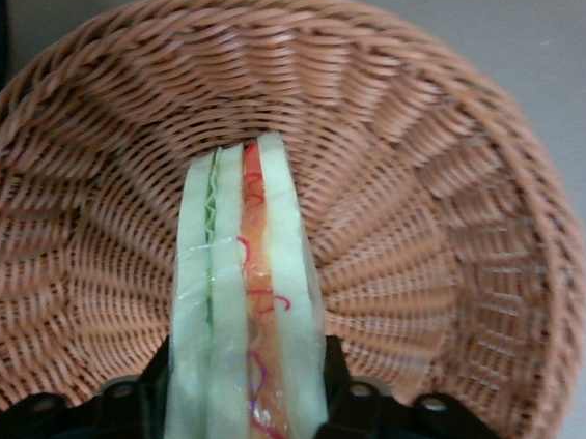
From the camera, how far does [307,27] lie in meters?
0.16

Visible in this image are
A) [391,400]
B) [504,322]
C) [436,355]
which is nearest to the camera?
[391,400]

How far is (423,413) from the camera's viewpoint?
103 mm

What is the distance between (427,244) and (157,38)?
6.30 inches

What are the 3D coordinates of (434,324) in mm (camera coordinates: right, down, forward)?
(76, 57, 217)

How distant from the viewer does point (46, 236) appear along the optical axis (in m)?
0.21

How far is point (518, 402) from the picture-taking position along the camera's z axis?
0.19 meters

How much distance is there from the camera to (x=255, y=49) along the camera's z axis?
174mm

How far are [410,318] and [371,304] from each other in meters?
0.02

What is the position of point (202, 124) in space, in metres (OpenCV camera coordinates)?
(-0.046, -0.049, 0.206)

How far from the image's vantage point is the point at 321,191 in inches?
8.13

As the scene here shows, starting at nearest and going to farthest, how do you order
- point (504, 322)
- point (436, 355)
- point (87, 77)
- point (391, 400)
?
point (391, 400), point (87, 77), point (504, 322), point (436, 355)

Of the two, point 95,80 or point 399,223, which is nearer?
point 95,80

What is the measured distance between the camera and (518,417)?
185 millimetres

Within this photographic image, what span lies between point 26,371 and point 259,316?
160 millimetres

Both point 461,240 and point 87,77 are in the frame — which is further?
point 461,240

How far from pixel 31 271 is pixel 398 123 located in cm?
20.2

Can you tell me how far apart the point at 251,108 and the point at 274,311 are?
0.362 feet

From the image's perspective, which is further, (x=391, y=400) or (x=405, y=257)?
(x=405, y=257)

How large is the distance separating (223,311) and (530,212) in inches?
5.12

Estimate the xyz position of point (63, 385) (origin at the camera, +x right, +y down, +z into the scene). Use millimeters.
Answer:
(-129, 94, 222)

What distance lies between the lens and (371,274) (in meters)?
0.21

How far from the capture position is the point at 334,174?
205 mm
